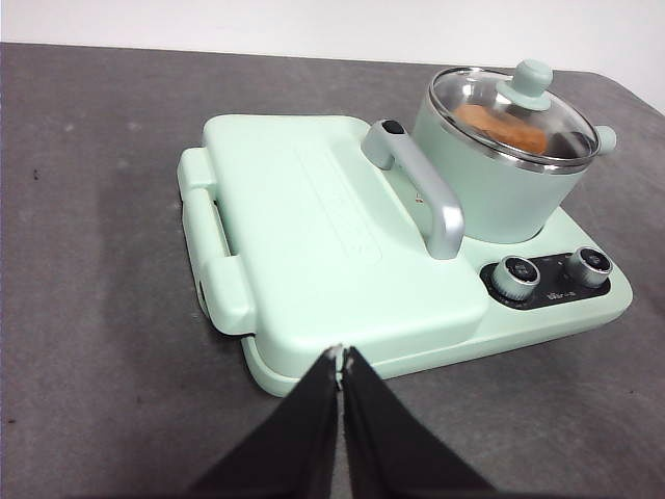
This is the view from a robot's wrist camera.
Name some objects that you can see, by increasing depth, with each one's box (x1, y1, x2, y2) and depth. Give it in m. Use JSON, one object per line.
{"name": "mint green electric grill", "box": [178, 115, 632, 396], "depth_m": 0.325}
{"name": "mint green cooking pot", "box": [413, 59, 616, 243], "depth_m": 0.364}
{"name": "glass pot lid", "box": [429, 59, 601, 166], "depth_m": 0.410}

